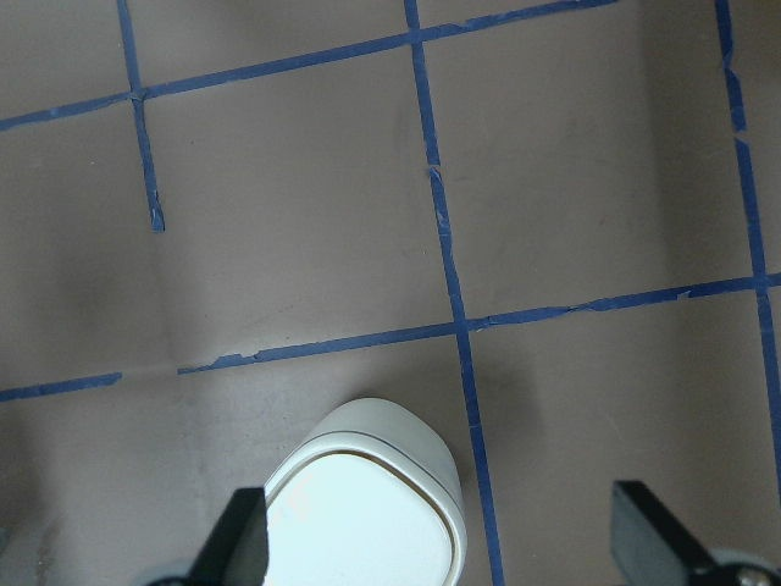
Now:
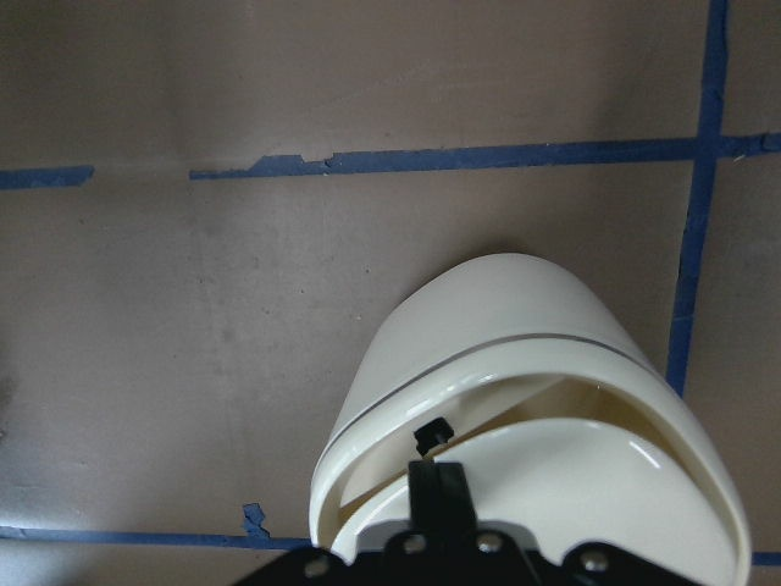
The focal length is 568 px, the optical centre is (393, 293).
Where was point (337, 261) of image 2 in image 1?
[266, 414]
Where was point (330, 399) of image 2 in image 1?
hidden
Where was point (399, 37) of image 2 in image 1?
[288, 287]
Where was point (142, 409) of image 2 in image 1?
[147, 530]
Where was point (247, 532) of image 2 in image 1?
out of view
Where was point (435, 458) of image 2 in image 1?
moved
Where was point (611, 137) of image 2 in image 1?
[408, 326]
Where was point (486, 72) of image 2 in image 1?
[335, 300]
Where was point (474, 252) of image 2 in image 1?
[345, 399]
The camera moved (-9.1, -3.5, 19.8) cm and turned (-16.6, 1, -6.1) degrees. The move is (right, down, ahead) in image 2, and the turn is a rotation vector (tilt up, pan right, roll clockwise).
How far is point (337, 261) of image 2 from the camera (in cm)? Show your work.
In image 1: (266, 414)
Lens distortion: small
With the camera's turn undone = (266, 414) rotated by (16.6, -1, 6.1) degrees = (254, 233)
Disparity in x = 254 - 337 = -83 px
Pixels from centre = 254 - 393 = -139 px
Depth = (focal length · move right - pixels from centre · move ahead) / disparity = (568 · (-9.1) - (-139) · 19.8) / (-83) = (-5168.8 - (-2752.2)) / (-83) = -2416.6 / (-83) = 29.1 cm
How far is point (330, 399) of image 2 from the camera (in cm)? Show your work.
In image 1: hidden, so can't triangulate
Depth ≈ 32.5 cm
